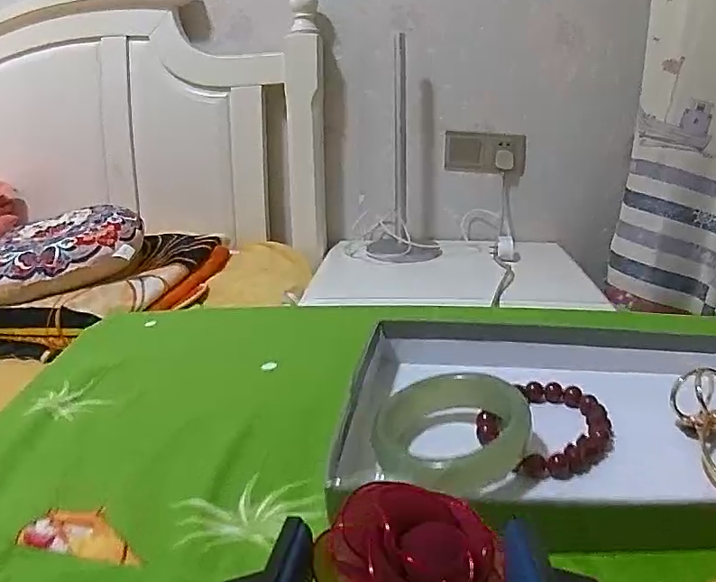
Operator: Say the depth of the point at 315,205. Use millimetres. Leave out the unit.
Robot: 1209
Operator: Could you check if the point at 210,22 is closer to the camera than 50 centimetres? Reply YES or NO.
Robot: NO
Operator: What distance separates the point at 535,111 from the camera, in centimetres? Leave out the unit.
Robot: 113.5
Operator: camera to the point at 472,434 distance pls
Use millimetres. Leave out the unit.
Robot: 285
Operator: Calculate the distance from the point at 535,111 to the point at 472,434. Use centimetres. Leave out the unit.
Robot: 102.6
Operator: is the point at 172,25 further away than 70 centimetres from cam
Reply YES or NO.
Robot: YES
